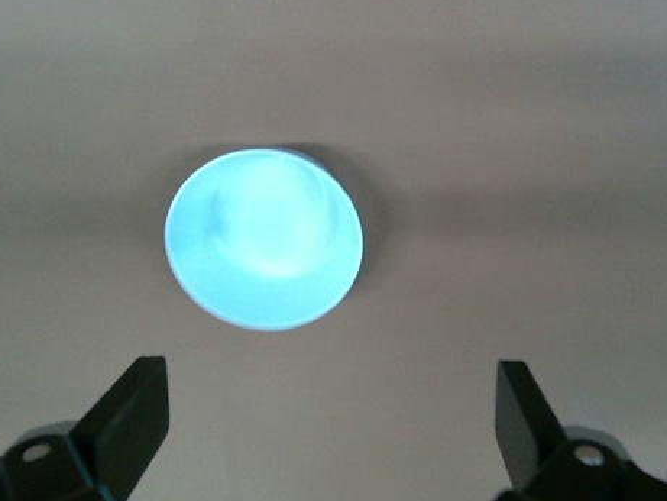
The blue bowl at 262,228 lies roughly 23 centimeters from the fingertips.
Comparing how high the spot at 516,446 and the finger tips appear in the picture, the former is lower.
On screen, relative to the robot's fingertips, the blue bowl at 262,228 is higher.
